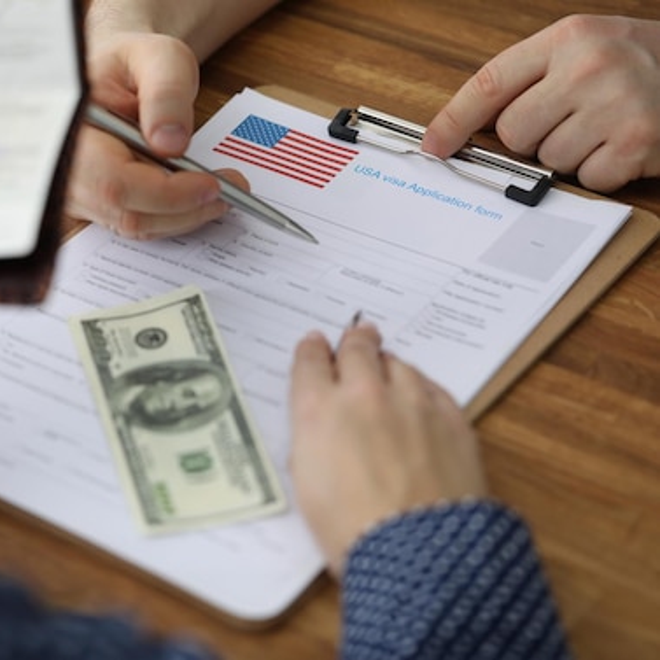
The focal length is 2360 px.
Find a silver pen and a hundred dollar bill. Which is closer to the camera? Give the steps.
Silver pen: pixel (191, 165), depth ≈ 102.6 cm
Hundred dollar bill: pixel (175, 414), depth ≈ 92.6 cm
Comparison: 92.6 < 102.6
Closer: hundred dollar bill
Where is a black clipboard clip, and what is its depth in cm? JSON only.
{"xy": [410, 144], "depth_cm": 107.1}
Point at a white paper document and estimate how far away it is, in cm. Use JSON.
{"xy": [263, 307], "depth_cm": 97.9}
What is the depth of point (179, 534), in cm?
88.3
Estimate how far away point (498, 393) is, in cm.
94.1
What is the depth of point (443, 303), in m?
0.978
